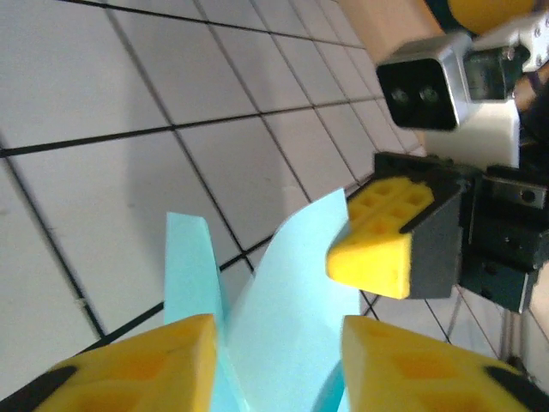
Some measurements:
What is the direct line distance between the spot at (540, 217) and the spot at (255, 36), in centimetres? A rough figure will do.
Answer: About 31 centimetres apart.
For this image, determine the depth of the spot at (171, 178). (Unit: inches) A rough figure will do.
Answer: Somewhere near 8 inches.
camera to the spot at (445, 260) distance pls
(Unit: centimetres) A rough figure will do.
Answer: Its depth is about 17 centimetres.
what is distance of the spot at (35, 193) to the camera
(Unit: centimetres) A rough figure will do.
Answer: Depth: 16 centimetres.
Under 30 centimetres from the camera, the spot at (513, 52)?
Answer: Yep.
